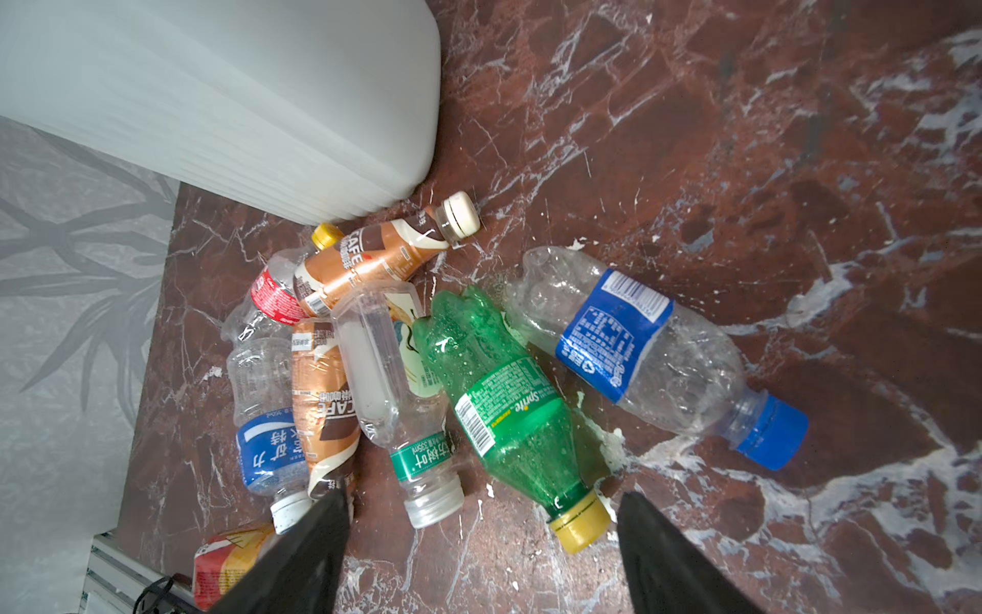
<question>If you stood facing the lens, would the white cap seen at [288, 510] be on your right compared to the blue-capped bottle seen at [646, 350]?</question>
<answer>yes</answer>
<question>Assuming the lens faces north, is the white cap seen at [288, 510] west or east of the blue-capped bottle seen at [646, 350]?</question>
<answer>west</answer>
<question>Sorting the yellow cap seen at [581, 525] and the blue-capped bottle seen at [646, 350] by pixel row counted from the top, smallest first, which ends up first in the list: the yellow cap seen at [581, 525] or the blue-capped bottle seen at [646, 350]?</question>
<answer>the blue-capped bottle</answer>
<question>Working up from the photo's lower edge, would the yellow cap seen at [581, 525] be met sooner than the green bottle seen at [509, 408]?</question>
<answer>yes</answer>
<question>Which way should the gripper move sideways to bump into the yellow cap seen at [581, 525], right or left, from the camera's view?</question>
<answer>right</answer>
